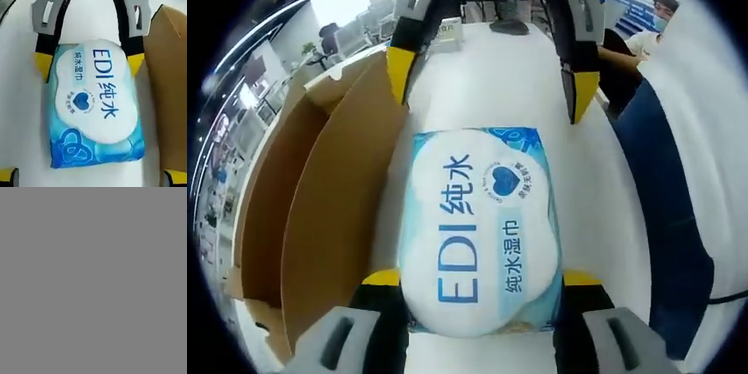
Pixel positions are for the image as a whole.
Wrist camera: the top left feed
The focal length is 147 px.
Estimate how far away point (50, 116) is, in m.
0.12
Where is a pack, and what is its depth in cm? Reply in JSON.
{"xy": [93, 104], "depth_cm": 12.4}
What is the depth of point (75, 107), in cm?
12.3
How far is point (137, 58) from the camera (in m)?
0.15
